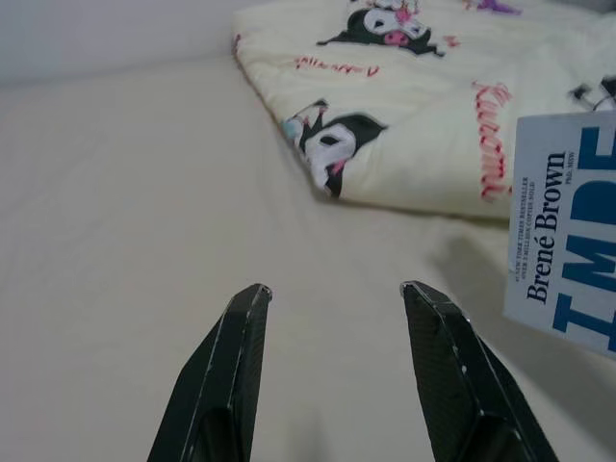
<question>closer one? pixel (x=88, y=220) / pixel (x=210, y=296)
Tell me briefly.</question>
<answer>Going with pixel (x=210, y=296).</answer>
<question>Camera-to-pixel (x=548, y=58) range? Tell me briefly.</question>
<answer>Depth: 18.7 in.</answer>
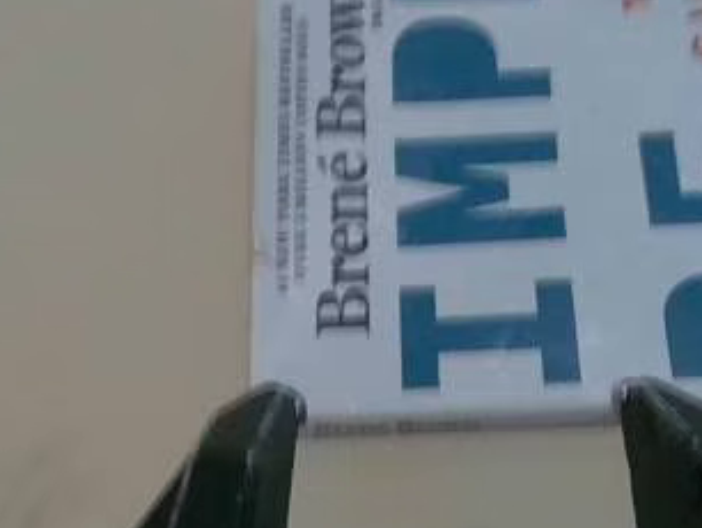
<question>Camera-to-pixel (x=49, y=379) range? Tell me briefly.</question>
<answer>Depth: 9.0 in.</answer>
